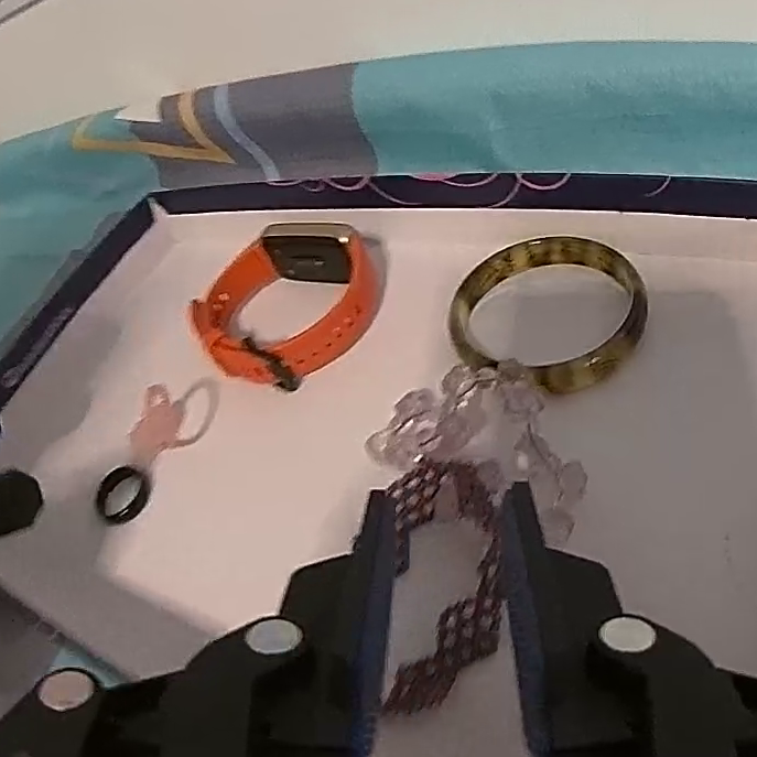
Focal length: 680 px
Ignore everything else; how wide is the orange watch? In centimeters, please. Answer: Approximately 6.6 cm
